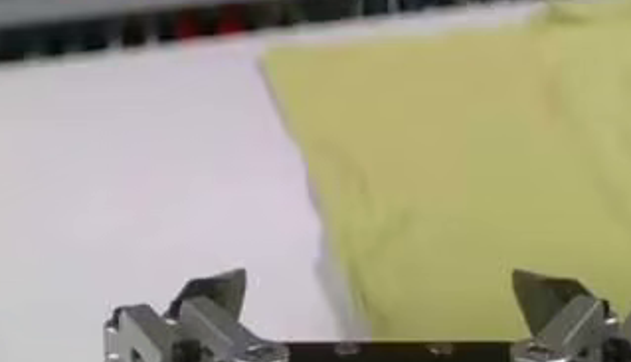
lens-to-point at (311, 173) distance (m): 0.417
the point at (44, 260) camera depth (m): 0.361
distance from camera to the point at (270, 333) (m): 0.307
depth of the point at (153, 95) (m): 0.527
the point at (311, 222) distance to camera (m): 0.376
